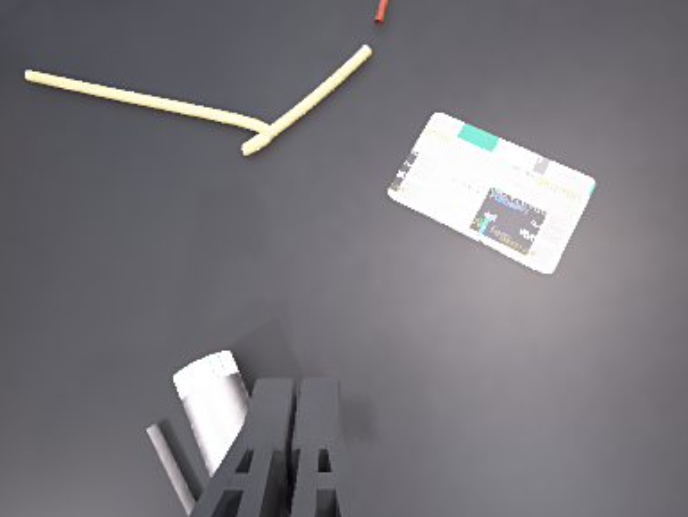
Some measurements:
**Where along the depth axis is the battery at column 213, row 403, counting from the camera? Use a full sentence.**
The battery at column 213, row 403 appears at a camera distance of 6.7 inches.

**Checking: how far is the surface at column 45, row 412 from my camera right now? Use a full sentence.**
The estimated depth of the surface at column 45, row 412 from the camera is 7.9 inches.

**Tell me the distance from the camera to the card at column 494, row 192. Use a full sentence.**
Along the camera's viewing axis, the card at column 494, row 192 is 8.1 inches out.

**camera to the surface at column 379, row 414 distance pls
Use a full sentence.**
Measured from the camera, the surface at column 379, row 414 is 7.3 inches away.

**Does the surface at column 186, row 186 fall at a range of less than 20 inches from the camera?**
yes

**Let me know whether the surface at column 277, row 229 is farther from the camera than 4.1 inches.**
yes

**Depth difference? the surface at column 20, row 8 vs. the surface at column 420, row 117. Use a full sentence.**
The difference in camera distance, the surface at column 20, row 8 minus the surface at column 420, row 117, is 1.9 inches.

